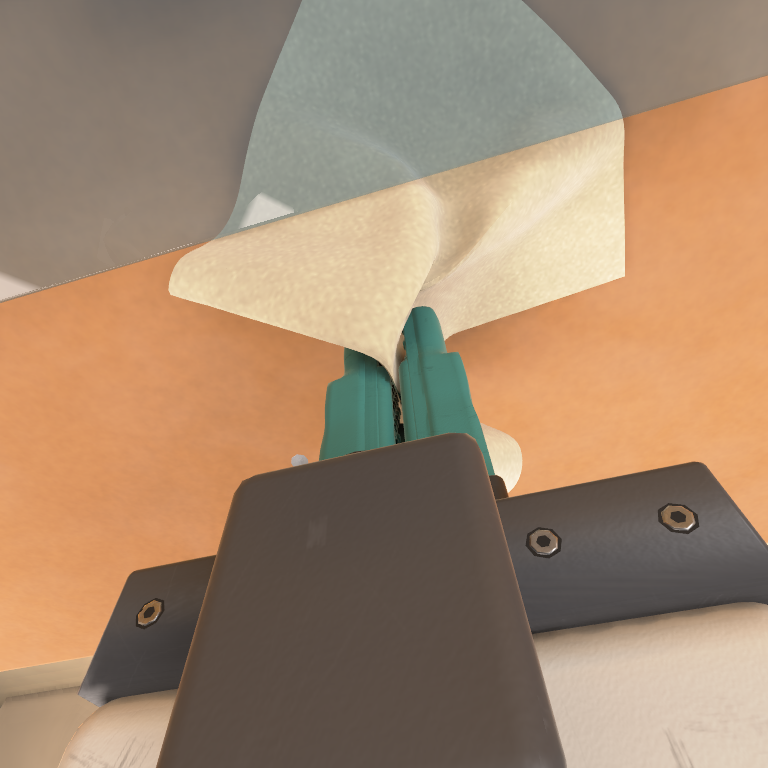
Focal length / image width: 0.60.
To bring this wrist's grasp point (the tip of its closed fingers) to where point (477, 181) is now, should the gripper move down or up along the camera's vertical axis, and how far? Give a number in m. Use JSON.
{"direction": "up", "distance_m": 0.058}

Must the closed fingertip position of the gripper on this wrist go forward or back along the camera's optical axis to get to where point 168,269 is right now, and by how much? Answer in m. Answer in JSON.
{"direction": "forward", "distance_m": 0.045}

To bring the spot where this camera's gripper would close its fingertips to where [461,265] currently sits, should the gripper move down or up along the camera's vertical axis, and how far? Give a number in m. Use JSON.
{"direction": "up", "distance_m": 0.026}

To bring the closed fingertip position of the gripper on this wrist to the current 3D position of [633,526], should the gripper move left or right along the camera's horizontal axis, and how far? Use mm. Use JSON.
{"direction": "right", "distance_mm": 29}

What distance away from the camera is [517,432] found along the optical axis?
0.267 meters

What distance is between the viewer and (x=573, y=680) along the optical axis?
51mm

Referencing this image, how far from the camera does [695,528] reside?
0.201ft

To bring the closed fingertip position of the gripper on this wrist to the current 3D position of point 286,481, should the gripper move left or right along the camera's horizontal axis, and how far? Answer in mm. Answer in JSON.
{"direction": "left", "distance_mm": 17}

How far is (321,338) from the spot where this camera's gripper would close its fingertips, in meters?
0.039

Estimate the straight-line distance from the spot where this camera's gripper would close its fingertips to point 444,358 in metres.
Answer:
0.038

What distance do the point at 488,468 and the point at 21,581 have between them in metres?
0.403

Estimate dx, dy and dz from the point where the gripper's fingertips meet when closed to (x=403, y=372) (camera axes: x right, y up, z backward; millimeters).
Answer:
(0, -9, 34)

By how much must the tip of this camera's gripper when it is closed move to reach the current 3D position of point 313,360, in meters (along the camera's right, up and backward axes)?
(-0.040, 0.000, -0.075)

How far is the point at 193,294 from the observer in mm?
146

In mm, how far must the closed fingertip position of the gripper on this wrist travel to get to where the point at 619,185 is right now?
113

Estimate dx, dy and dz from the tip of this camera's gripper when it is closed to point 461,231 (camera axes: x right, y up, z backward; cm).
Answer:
(2.1, 3.9, 0.1)

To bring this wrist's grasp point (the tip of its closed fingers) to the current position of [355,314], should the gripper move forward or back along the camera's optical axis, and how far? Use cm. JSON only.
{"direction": "back", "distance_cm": 3.6}

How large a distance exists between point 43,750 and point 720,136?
2916 mm

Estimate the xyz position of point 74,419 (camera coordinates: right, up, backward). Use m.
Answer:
(-0.166, -0.019, -0.252)

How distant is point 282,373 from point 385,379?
0.409ft
